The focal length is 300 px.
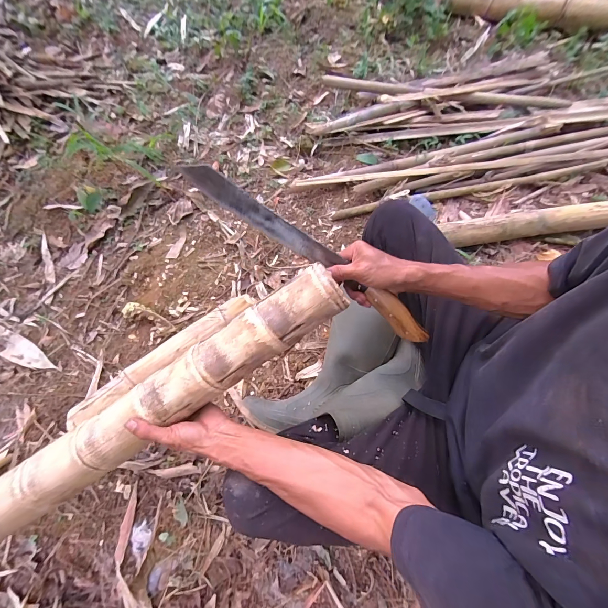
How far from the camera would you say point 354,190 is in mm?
847

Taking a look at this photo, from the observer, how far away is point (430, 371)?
1.619ft

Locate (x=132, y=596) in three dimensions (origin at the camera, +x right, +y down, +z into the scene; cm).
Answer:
(-31.9, 54.3, 54.8)

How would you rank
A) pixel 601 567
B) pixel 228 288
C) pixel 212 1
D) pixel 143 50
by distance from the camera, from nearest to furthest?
pixel 601 567, pixel 228 288, pixel 143 50, pixel 212 1

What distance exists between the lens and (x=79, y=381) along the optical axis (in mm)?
720

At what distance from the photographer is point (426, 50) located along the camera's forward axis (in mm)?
1203

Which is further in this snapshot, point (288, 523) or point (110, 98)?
point (110, 98)

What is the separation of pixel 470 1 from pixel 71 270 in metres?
1.953

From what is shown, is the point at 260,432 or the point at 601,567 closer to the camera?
the point at 601,567

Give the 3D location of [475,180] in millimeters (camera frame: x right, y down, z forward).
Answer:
(488, -352, 839)

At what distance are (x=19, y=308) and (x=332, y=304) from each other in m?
0.939

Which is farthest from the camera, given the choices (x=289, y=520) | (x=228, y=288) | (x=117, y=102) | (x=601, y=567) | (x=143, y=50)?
(x=143, y=50)

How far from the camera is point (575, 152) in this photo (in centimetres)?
83.6

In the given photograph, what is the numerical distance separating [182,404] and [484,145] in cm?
103.0

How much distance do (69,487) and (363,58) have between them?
154.4 cm

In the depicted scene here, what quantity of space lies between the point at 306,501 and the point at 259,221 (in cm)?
37.5

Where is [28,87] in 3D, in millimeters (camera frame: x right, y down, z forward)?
(-1128, -888, 1210)

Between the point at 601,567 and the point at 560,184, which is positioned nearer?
the point at 601,567

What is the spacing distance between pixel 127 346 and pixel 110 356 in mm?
42

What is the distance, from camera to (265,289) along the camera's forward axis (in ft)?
2.541

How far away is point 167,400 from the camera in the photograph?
39.7 cm

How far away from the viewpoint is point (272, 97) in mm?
1144

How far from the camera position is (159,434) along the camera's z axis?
39.5cm
